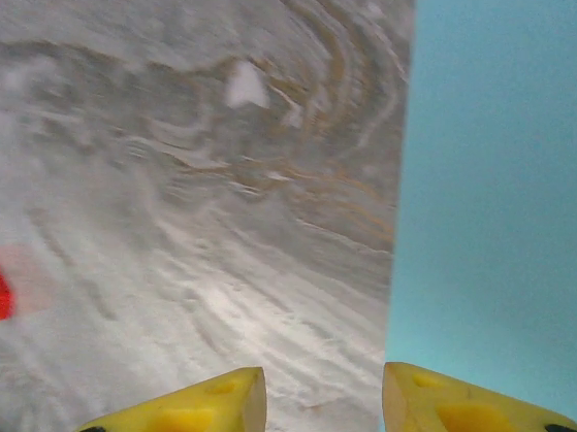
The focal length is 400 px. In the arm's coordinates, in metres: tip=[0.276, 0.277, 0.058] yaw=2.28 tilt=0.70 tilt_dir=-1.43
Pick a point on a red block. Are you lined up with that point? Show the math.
Red block: at (1, 299)
Where the gripper would land, going straight down: (405, 330)
Error right in the picture ≈ -0.341 m
Error up in the picture ≈ -0.032 m, ignoring height (the point only appears above the landing spot because of the viewpoint)
Picture right, in the arm's axes = (cos(yaw), sin(yaw)) = (cos(2.28), sin(2.28)) = (-0.651, 0.759)
Picture up, in the arm's axes = (-sin(yaw), cos(yaw)) = (-0.759, -0.651)
Move = error right × picture right + error up × picture up = -0.341 × (-0.651, 0.759) + (-0.032) × (-0.759, -0.651) = (0.246, -0.238) m
New position = tip + move = (0.276, 0.277) + (0.246, -0.238) = (0.522, 0.039) m
Length of the move = √(0.246² + (-0.238)²) = 0.342 m
Lined up (within 0.02 m)? 0.342 ≥ 0.02, so no
